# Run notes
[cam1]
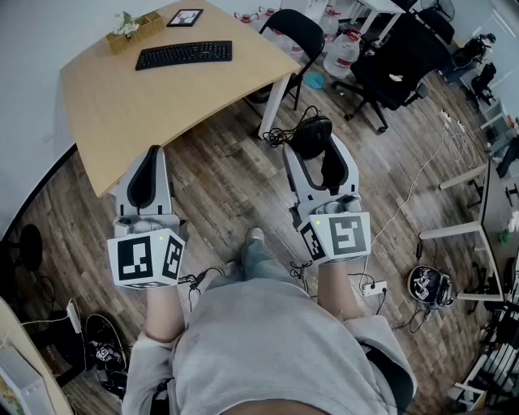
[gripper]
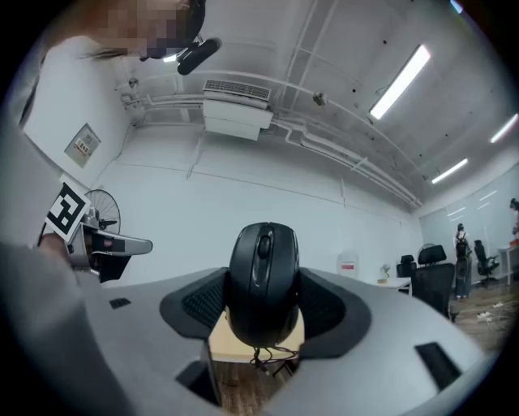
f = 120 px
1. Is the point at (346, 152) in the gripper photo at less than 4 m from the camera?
yes
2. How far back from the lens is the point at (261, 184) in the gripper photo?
It's about 1.76 m away.
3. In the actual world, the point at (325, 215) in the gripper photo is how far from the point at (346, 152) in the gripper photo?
Straight line: 1.08 m.
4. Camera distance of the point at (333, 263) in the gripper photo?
Looks like 1.51 m.
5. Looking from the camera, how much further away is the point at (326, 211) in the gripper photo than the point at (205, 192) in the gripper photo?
About 0.27 m.
